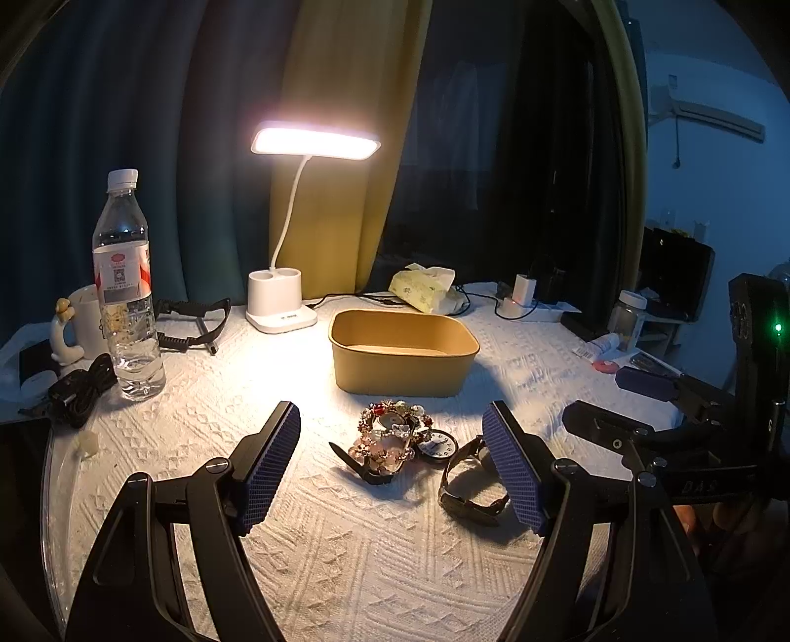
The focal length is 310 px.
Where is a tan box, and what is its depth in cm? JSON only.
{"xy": [413, 362], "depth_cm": 29.5}
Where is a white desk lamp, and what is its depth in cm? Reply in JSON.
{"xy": [275, 308], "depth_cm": 45.0}
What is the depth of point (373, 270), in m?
0.704
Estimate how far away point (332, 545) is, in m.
0.151
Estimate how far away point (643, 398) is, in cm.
33.5
